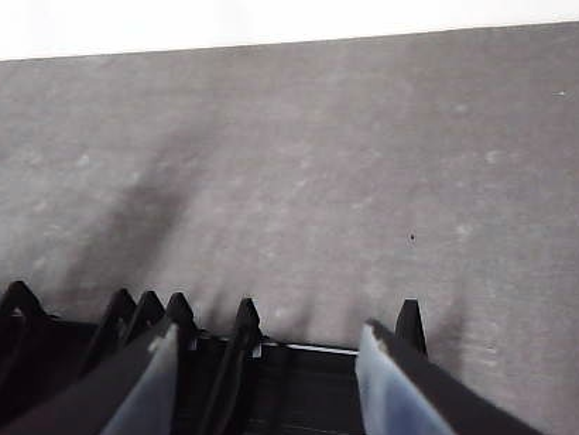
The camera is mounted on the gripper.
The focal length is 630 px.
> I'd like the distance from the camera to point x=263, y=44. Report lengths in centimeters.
77.2
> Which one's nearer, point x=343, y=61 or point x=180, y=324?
point x=180, y=324
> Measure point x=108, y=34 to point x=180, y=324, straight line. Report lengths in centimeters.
51.7
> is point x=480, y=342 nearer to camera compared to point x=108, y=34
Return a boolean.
True
